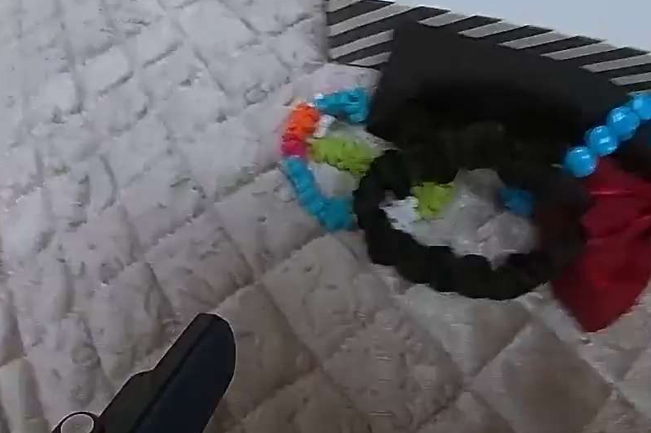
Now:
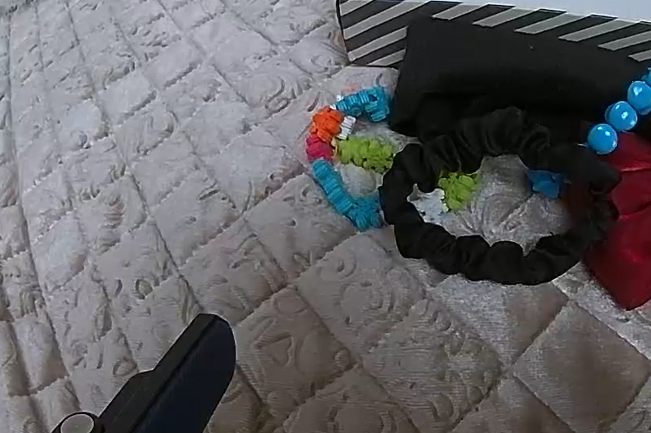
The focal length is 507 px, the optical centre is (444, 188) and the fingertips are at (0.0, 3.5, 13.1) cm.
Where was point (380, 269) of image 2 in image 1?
[347, 272]
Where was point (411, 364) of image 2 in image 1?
[373, 371]
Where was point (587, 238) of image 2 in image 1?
[556, 258]
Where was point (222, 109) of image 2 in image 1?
[199, 95]
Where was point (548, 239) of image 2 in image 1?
[517, 255]
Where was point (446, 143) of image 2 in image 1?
[426, 151]
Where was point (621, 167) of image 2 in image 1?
[595, 191]
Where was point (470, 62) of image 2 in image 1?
[454, 72]
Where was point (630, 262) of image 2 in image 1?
[597, 285]
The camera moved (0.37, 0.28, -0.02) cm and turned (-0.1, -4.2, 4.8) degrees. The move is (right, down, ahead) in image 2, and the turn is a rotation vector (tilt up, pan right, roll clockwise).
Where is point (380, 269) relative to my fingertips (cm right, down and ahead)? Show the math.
In image 1: (347, 272)
Lens distortion: small
Without the rotation = (347, 272) rotated by (0.1, 4.2, -4.8) degrees = (392, 276)
Parallax in x = 392 - 380 = 12 px
Pixels from centre = 392 - 444 = -52 px
Depth = (focal length * move right - pixels from centre * move ahead) / parallax = (507 * 0.37 - (-52) * (-0.02)) / 12 = (187.59 - 1.04) / 12 = 186.55 / 12 = 15.5 cm
Right of the camera = (x - centre x) * depth / focal length = (380 - 444) * 15.5 / 507 = -2.0 cm
Down from the camera = (y - centre y) * depth / focal length = (269 - 188) * 15.5 / 507 = 2.5 cm
From the fingertips = (right, down, depth) - fingertips = (-2.0, 2.5, 15.5) - (0.0, 3.5, 13.1) = (-2.0, -1.0, 2.4) cm
Between the fingers? no
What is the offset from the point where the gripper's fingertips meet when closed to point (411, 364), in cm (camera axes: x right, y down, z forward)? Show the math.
In image 1: (373, 371)
Lens distortion: too large to triangulate
Depth ~ 13.9 cm
Right of the camera ~ -0.9 cm
Down from the camera ~ 5.0 cm
From the fingertips = (right, down, depth) - fingertips = (-0.9, 5.0, 13.9) - (0.0, 3.5, 13.1) = (-0.9, 1.5, 0.8) cm
Between the fingers? maybe
